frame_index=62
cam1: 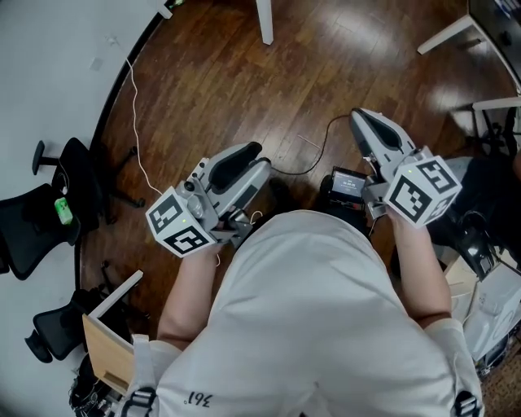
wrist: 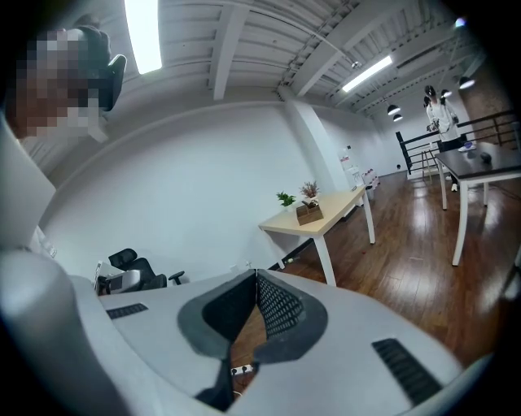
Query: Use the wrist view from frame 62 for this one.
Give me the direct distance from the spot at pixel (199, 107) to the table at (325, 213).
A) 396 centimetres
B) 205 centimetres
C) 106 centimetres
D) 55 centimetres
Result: B)
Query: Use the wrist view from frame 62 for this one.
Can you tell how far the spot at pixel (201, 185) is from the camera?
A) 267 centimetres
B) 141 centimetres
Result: B)
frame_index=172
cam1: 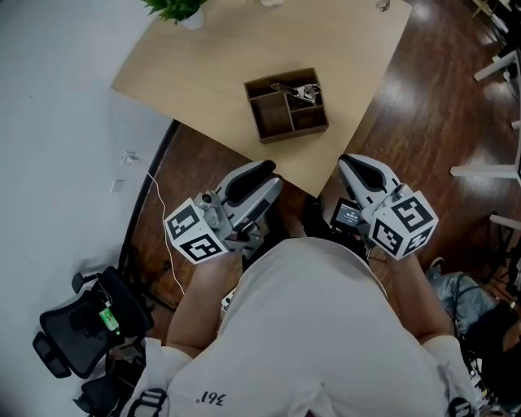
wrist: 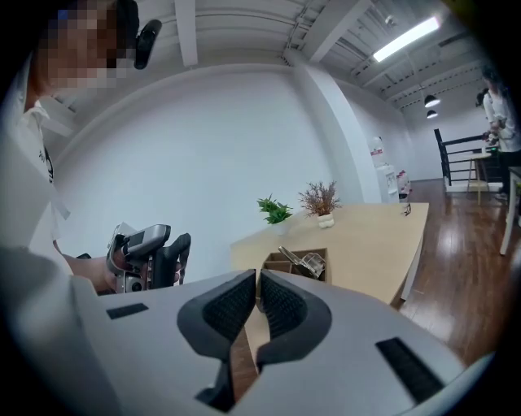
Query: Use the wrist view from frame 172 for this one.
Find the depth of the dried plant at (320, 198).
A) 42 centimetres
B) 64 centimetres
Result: B)
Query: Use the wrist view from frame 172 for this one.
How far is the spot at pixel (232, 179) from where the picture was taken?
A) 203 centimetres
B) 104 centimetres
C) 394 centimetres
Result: B)
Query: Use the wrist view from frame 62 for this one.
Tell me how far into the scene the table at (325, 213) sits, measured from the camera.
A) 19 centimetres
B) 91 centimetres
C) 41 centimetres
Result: B)
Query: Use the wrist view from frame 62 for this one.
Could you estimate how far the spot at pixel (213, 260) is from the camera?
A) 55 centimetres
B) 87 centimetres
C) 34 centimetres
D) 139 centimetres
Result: D)
